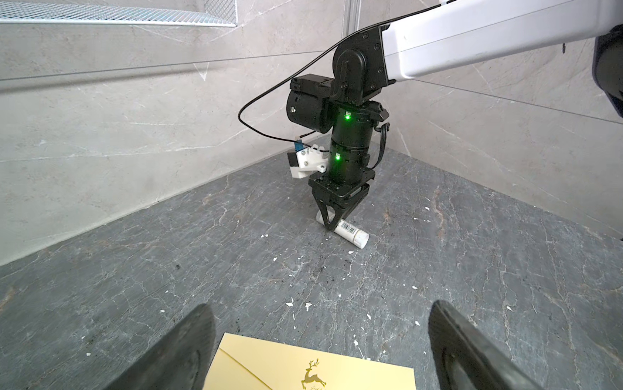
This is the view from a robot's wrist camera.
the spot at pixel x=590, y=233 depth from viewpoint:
0.452 meters.
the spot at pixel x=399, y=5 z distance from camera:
0.602 meters.
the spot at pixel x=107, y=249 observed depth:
0.407 meters.
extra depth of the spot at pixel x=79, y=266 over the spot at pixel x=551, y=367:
0.099 meters.
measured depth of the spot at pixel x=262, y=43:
0.549 meters.
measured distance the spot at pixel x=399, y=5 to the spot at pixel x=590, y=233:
0.626 meters.
